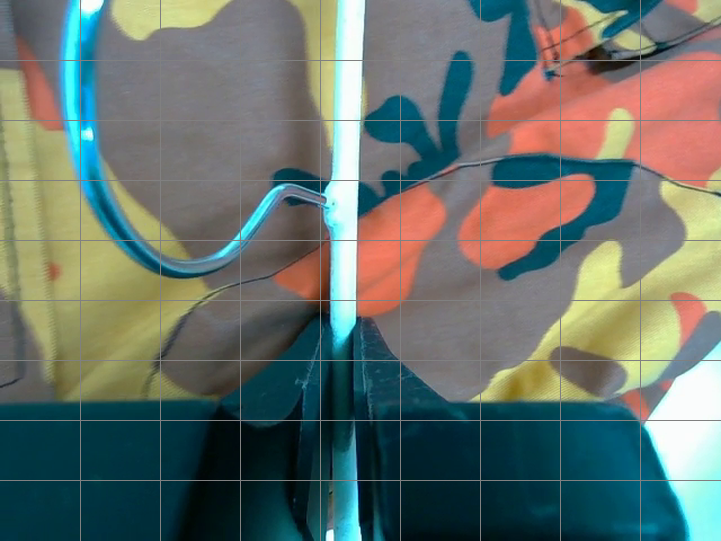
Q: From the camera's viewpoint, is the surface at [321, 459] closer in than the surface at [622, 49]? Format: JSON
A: {"result": true}
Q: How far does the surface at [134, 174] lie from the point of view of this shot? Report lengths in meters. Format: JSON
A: {"result_m": 0.125}
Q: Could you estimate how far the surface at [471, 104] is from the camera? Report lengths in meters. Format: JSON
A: {"result_m": 0.158}
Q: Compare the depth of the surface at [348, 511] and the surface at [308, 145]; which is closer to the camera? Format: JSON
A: {"result": "surface at [348, 511]"}
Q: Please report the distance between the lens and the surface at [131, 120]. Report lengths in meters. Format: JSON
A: {"result_m": 0.124}
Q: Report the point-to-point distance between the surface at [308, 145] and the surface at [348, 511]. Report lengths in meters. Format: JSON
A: {"result_m": 0.104}
